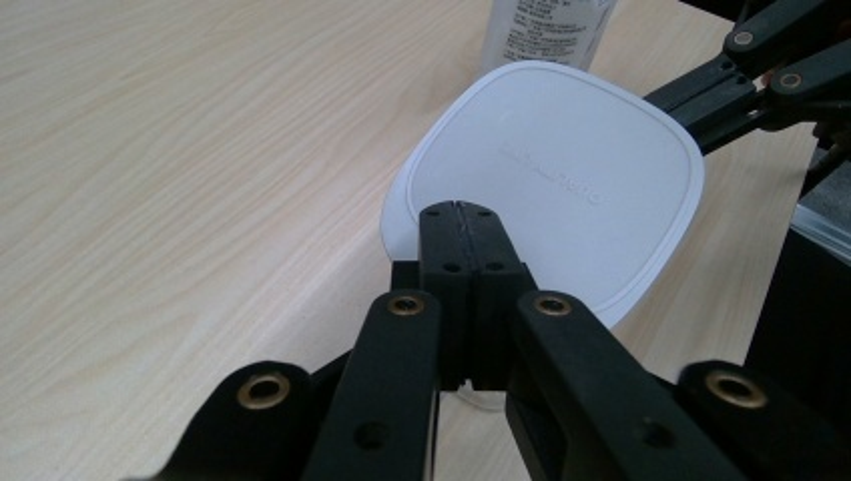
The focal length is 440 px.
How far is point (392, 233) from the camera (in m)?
0.130
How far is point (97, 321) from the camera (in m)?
0.217
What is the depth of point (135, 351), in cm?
21.0
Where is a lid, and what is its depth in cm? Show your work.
Location: (550, 149)
Edge pixels: (419, 144), (684, 226)
Span in the image = √((684 - 419)² + (226 - 144)²) = 277 px
Real span ≈ 7.7 cm
Depth = focal length × real span / span in the image = 440 × 7.7 / 277 = 12.2 cm
